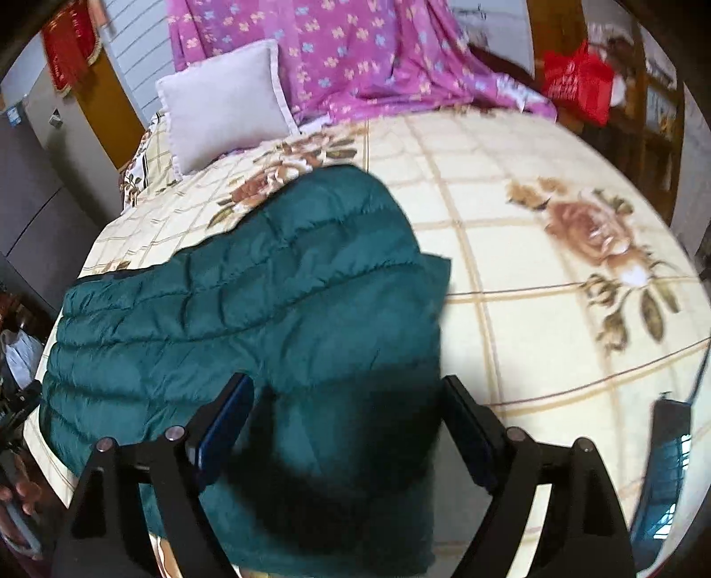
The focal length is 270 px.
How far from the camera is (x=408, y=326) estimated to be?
4.47 inches

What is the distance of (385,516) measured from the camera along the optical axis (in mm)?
82

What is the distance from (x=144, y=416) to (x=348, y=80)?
39.13 inches

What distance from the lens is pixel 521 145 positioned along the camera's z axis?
0.348 m

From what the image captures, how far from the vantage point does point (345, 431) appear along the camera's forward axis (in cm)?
9.7

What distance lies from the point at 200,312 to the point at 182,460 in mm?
120

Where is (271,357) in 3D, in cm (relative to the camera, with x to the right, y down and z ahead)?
(-3.6, 2.6, 13.0)

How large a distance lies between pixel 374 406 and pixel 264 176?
0.483 metres

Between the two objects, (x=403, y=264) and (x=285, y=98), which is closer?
(x=403, y=264)

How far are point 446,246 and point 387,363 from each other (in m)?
0.182

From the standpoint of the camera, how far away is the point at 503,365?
171mm

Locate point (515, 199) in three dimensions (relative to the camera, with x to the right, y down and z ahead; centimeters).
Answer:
(21.1, -12.8, 26.8)

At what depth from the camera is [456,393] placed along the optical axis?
0.095 metres

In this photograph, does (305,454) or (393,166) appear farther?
(393,166)

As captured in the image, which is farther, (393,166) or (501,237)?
(393,166)

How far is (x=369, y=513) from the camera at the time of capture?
0.271ft

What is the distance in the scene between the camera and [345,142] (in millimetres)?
469

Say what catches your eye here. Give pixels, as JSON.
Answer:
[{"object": "dark cabinet", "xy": [31, 187]}]
